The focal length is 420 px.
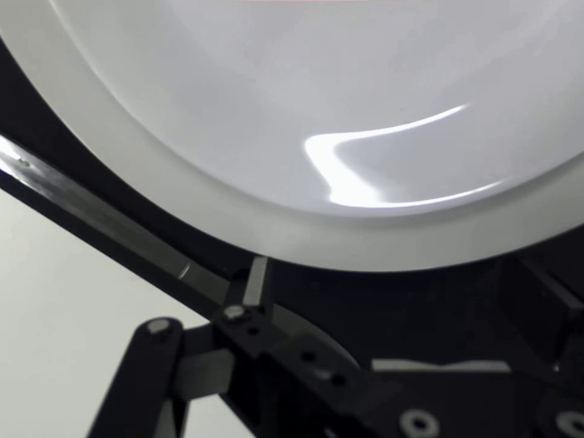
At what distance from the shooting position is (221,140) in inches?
5.42

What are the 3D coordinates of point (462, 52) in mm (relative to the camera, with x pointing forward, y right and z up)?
(124, 51, 50)

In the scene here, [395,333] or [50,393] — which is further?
[50,393]

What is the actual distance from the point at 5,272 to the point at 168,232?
0.308 ft

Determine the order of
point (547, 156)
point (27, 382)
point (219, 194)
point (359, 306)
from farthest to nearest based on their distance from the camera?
1. point (27, 382)
2. point (359, 306)
3. point (219, 194)
4. point (547, 156)

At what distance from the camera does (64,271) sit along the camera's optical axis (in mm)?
202

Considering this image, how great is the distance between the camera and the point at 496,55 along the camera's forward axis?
122 mm

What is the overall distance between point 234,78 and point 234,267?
8.2 cm

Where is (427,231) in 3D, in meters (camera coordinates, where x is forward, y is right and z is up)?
(0.139, 0.046, -0.004)

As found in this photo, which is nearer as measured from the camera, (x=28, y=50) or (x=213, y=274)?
(x=28, y=50)

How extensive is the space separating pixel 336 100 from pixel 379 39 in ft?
0.072

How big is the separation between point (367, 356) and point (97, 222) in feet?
0.444

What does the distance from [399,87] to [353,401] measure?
95 mm

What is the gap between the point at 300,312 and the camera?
0.617 feet

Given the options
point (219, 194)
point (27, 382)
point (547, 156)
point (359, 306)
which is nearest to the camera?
point (547, 156)

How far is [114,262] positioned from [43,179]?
0.152ft

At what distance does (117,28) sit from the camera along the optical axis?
129mm

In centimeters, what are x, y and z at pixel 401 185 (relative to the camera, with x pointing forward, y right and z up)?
(13.4, 3.5, 1.1)

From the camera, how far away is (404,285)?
17.4 cm

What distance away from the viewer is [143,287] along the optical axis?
0.199 metres

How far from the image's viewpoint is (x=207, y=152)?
0.453 ft

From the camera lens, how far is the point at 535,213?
5.07 inches

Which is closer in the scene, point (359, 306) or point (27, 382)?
point (359, 306)
